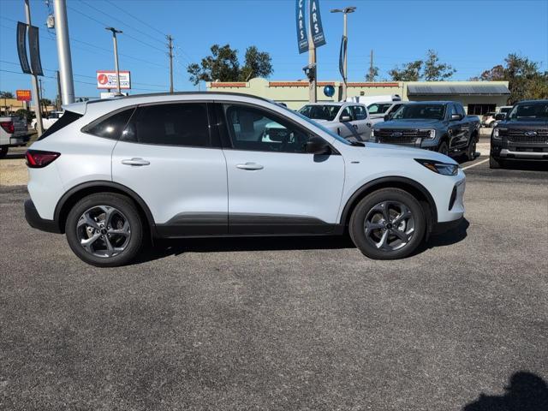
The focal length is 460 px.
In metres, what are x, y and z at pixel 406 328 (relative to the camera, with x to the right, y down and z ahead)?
(0.98, 0.91, 3.44)

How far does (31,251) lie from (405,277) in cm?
420

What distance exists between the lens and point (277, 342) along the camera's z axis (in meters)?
3.26

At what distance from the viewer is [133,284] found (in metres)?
4.32

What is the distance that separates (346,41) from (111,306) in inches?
1174

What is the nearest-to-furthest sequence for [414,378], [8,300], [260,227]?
[414,378], [8,300], [260,227]

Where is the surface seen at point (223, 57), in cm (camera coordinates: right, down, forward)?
(-758, -2234, 7000)

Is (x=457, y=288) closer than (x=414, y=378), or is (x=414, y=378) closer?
(x=414, y=378)

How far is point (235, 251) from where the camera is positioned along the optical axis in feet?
17.4

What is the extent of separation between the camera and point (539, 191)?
918 centimetres

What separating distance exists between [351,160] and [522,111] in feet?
32.6

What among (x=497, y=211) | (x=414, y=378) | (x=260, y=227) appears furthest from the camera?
(x=497, y=211)

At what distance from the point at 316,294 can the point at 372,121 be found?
14735 mm

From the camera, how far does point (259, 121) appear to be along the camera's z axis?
4.79 meters

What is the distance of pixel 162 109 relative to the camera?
4723mm

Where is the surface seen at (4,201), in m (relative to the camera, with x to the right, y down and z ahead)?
(-4.93, -0.07, 8.47)

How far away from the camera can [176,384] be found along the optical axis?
279 cm

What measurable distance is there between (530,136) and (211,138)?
953cm

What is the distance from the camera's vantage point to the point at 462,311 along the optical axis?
3.72 metres

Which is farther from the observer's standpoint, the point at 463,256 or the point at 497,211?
the point at 497,211

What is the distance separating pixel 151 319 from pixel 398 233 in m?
2.67

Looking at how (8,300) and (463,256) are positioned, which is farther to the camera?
(463,256)

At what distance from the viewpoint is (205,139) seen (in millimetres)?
4668
